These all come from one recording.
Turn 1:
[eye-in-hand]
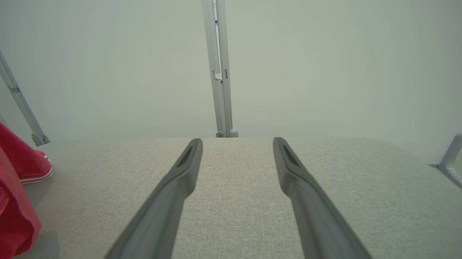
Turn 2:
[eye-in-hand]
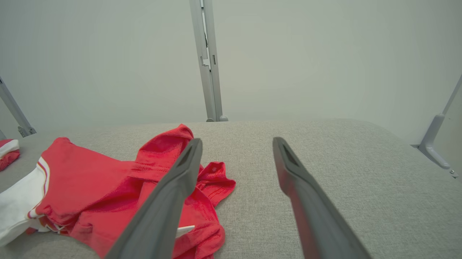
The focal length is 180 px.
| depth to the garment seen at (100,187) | 9 inches. |
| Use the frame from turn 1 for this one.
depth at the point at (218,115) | 30 inches. |
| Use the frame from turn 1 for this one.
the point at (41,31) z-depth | 27 inches. |
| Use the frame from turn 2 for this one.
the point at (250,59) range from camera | 27 inches. |
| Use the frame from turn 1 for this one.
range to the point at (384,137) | 28 inches. |
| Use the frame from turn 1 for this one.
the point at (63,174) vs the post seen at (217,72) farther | The post seen at (217,72). |
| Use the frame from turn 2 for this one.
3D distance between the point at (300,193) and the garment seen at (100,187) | 10 inches. |
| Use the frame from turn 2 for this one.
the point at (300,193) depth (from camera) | 3 inches. |
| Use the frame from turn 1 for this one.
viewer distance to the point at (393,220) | 9 inches. |
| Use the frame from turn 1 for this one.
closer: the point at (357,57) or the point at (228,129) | The point at (357,57). |
